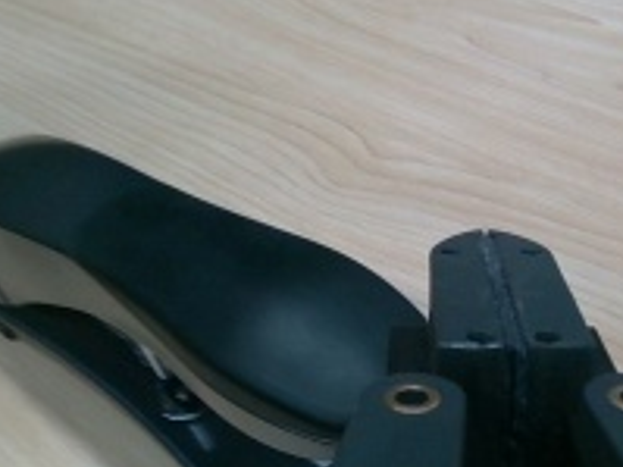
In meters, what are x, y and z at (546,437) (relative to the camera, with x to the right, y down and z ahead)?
(0.023, 0.020, 0.062)

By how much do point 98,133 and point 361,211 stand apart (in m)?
0.154

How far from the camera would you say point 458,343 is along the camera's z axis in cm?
6.2

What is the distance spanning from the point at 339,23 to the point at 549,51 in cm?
12.7

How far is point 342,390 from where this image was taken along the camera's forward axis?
108 mm

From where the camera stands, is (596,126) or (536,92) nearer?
(596,126)

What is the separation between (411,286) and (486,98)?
0.126 metres

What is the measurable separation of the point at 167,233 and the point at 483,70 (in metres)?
0.244

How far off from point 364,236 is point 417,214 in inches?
0.97

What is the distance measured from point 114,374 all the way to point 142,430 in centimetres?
2.1

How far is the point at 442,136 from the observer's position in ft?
1.029

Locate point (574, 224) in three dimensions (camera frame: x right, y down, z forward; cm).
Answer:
(10.5, -0.4, 26.0)

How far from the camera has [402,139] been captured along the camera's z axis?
12.52 inches

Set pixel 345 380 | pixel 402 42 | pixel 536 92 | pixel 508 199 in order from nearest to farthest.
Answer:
pixel 345 380
pixel 508 199
pixel 536 92
pixel 402 42

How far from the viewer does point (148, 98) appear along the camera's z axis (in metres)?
0.381

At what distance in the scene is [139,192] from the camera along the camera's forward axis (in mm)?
173

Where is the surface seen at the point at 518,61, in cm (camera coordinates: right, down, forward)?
(10.9, -9.1, 34.8)

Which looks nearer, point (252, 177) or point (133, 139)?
point (252, 177)

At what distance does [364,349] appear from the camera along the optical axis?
0.372ft

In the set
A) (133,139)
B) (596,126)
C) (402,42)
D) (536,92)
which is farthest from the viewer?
(402,42)

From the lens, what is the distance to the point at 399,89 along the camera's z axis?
0.348 metres

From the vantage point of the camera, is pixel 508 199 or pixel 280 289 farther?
pixel 508 199

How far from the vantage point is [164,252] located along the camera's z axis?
0.489 feet
